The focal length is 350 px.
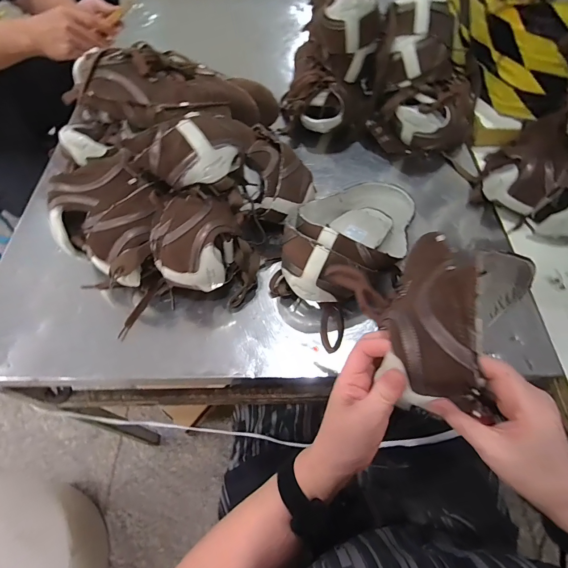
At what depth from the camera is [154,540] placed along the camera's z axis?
0.998 metres

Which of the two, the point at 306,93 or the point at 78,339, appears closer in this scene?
the point at 78,339

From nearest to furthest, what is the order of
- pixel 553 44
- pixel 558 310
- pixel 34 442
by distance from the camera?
pixel 558 310 < pixel 553 44 < pixel 34 442

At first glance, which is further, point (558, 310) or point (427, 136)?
point (427, 136)

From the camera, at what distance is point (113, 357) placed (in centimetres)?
49.9

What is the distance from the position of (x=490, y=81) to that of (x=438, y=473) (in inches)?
30.25

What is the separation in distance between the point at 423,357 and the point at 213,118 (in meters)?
0.403

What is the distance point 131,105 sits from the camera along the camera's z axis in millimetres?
535

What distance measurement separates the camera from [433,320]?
11.05 inches

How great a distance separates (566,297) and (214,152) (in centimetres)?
56.8

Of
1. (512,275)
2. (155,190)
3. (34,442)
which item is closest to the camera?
(512,275)

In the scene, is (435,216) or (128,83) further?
(435,216)

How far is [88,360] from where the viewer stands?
1.595 feet

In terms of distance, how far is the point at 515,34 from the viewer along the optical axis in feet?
2.092

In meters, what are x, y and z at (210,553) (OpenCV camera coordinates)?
(-0.067, 0.244, 0.315)

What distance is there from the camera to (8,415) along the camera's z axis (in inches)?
45.99

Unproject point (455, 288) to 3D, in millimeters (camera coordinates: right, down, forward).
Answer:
(144, 4, 292)

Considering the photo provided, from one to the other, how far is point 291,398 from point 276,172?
372mm

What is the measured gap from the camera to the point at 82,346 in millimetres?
489

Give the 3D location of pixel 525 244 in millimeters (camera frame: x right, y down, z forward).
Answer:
(409, -68, 590)

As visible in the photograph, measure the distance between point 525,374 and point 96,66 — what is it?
765 mm

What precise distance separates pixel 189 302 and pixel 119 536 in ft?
2.971

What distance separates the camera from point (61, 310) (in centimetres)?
50.2
